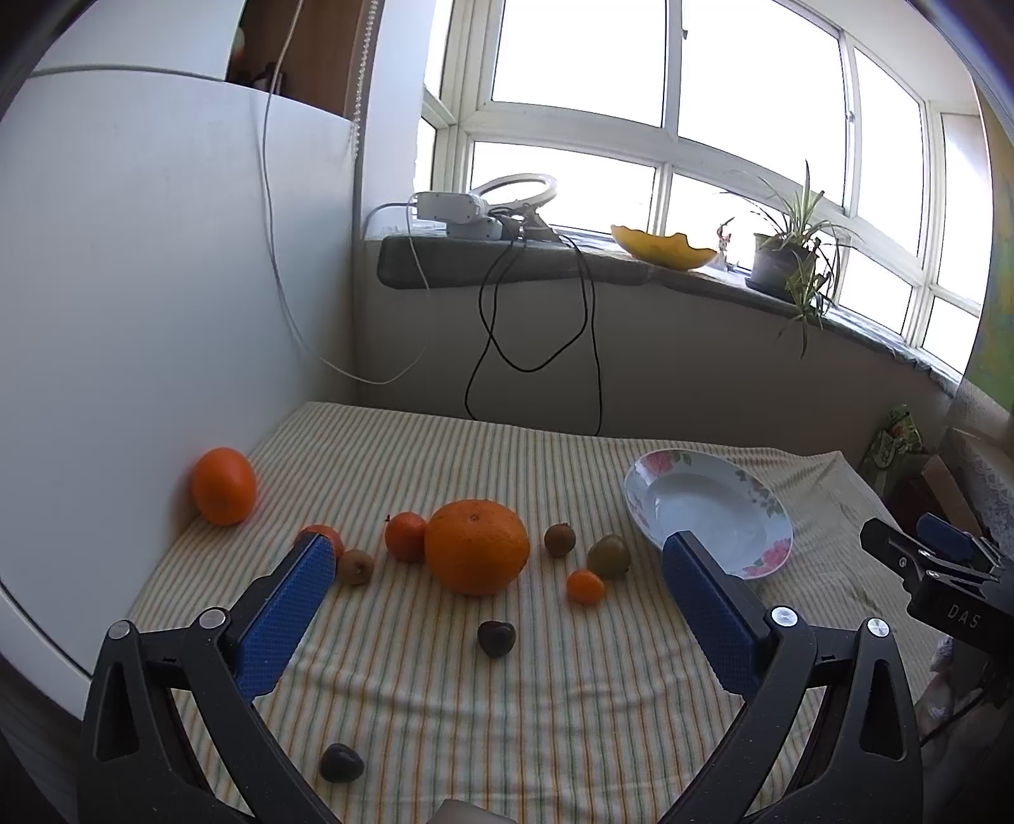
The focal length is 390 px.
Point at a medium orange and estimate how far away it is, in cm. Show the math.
Location: (476, 544)
Endpoints: (424, 547), (530, 547)
Span in pixels = 530 - 424 = 106 px
Real span: about 7.1 cm
Distance from the camera = focal length * real span / span in pixels = 390 * 7.1 / 106 = 26.1 cm
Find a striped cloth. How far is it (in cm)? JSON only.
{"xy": [607, 708], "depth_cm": 18.2}
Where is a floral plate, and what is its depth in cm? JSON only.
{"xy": [673, 490], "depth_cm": 36.0}
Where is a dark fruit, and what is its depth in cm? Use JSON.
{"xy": [498, 636], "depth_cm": 21.0}
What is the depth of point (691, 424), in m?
0.65
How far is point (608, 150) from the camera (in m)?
1.03
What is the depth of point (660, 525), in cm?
32.2
